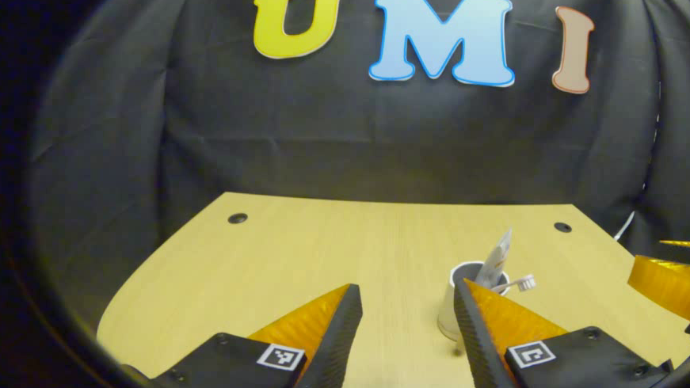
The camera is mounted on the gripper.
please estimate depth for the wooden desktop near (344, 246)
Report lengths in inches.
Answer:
~22.0 inches
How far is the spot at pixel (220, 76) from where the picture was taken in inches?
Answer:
~21.2 inches
